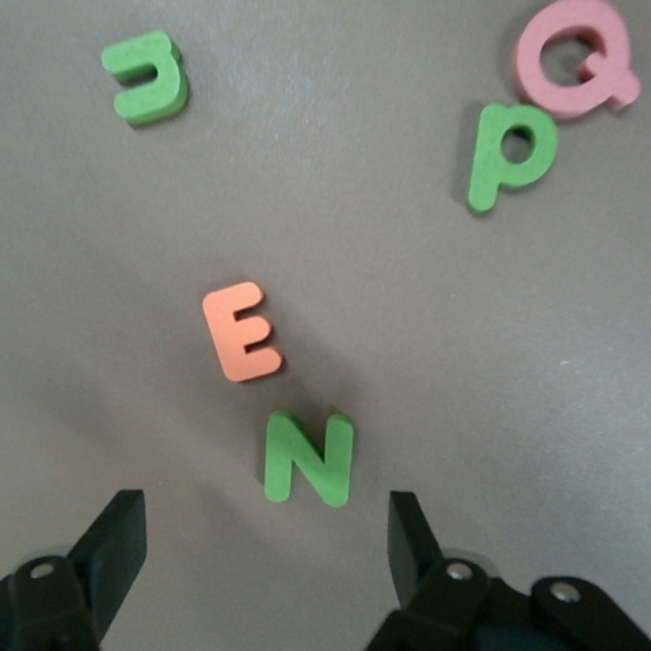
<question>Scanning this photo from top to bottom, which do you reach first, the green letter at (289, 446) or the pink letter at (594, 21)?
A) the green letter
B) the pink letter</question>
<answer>B) the pink letter</answer>
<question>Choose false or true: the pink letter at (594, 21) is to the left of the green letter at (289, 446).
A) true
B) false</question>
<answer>B) false</answer>
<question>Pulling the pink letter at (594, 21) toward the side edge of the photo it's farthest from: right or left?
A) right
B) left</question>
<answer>B) left</answer>
